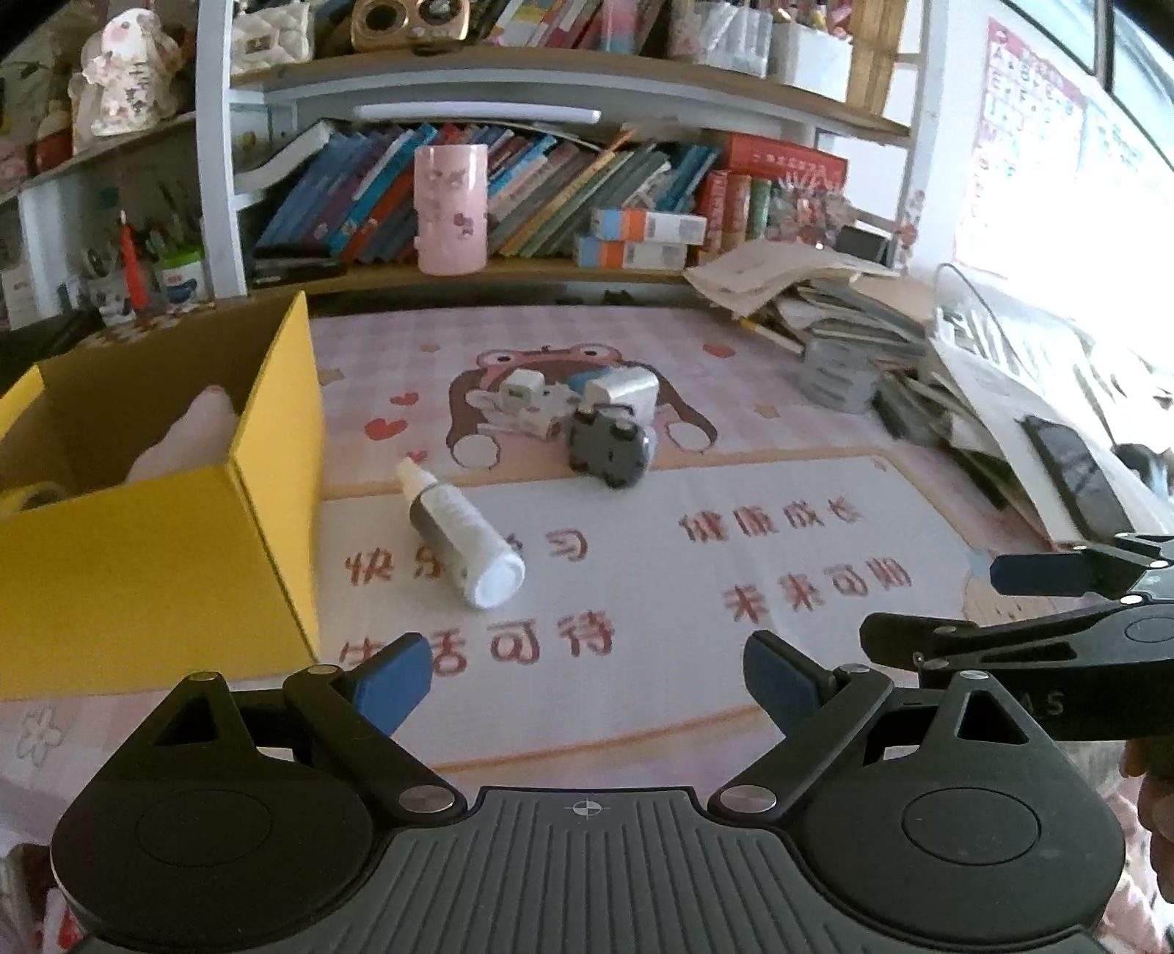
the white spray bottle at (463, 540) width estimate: 3 centimeters
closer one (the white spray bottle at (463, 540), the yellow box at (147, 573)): The yellow box
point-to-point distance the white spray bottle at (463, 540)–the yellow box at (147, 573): 15 centimeters
